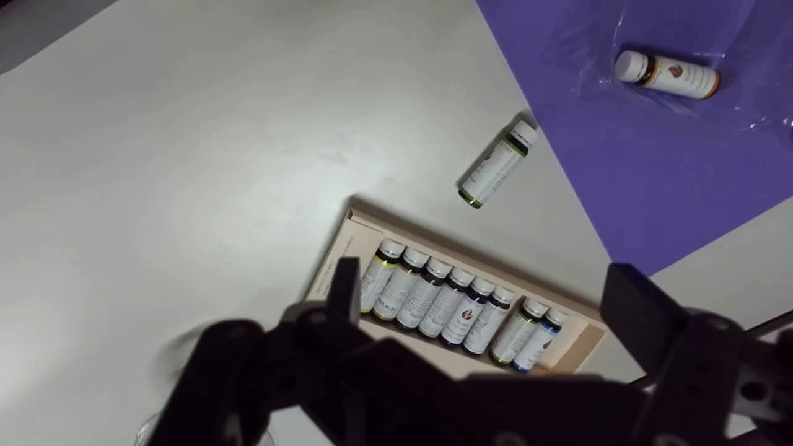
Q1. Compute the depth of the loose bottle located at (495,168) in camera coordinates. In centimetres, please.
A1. 37.3 cm

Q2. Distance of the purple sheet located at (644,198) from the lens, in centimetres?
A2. 42.2 cm

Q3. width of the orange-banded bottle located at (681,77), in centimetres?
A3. 2.5 cm

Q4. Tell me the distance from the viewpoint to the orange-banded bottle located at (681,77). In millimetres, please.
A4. 350 mm

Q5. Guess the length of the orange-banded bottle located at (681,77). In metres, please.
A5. 0.083 m

